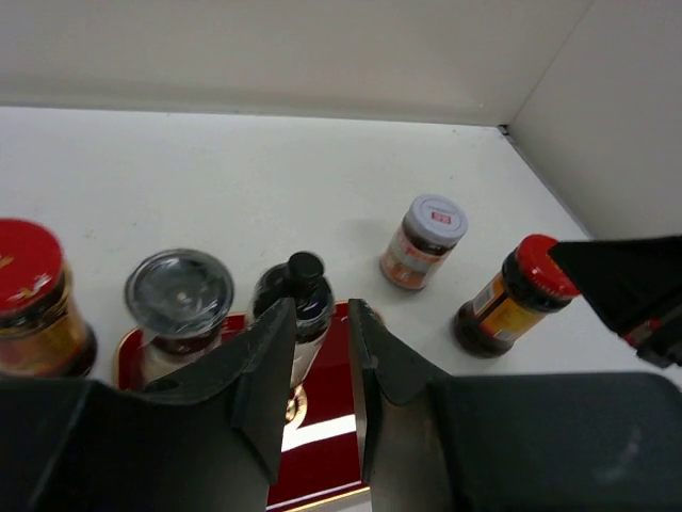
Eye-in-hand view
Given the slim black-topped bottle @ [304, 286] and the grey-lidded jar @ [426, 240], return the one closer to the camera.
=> The slim black-topped bottle sits closer.
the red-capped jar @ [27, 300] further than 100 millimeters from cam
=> Yes
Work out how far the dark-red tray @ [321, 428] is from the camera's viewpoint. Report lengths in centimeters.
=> Somewhere near 35.1 centimeters.
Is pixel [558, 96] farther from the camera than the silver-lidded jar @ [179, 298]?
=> Yes
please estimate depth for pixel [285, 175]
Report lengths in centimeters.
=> It's roughly 53.8 centimeters from the lens.
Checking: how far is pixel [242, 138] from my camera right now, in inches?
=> Pixel [242, 138] sits about 22.1 inches away.
